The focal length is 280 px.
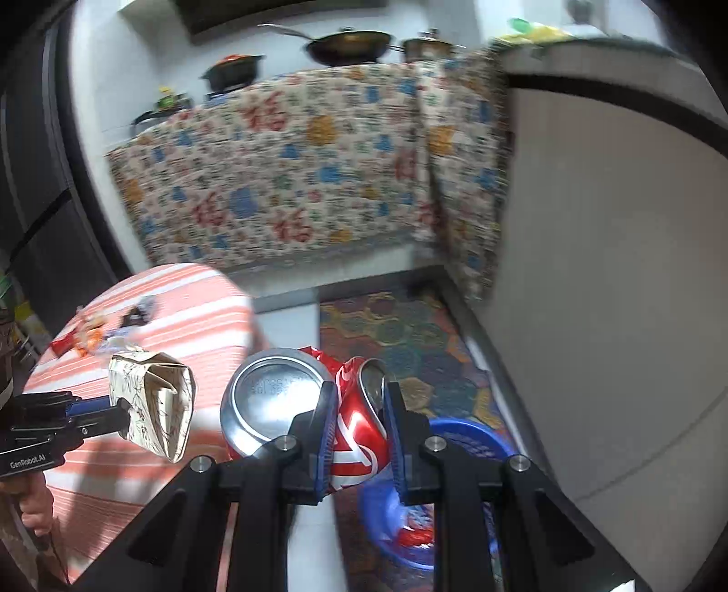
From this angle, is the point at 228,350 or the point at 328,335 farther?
the point at 328,335

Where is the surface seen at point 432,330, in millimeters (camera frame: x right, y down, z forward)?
(239, 55, 892)

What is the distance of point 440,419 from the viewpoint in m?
0.421

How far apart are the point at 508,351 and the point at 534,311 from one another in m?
0.163

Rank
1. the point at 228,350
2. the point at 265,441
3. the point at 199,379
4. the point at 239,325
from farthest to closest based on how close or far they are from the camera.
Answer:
the point at 239,325 → the point at 228,350 → the point at 199,379 → the point at 265,441

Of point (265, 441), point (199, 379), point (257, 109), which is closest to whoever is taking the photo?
point (265, 441)

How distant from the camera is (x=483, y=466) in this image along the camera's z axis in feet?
0.228

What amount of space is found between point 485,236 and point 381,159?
14.29 inches

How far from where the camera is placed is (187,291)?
0.419m

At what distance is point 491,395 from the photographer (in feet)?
2.212

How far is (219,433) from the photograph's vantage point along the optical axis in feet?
0.743

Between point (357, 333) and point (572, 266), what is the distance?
68.5cm

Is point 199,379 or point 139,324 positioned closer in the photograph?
point 199,379

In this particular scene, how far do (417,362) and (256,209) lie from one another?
0.650m

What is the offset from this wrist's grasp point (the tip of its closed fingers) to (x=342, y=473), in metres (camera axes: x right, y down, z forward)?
(-0.008, 0.027, -0.030)

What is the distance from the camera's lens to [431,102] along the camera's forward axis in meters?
0.534

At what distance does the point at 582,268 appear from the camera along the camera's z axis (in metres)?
0.322

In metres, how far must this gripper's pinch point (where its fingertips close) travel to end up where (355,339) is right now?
0.777

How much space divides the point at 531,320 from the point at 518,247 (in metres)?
0.153

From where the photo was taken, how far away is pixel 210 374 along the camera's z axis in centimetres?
28.1

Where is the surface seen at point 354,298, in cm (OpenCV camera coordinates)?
(-1.7, -5.8, 105.3)

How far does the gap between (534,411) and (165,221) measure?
1133mm

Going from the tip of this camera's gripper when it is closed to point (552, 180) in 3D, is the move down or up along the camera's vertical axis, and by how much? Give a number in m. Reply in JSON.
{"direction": "up", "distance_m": 0.253}

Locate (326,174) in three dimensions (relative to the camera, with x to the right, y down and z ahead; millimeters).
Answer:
(-91, -386, 701)

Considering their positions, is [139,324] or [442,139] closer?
[139,324]

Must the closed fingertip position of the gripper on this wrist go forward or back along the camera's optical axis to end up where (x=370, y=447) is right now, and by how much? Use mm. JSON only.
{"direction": "back", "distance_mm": 24}

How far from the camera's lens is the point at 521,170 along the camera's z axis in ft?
1.336
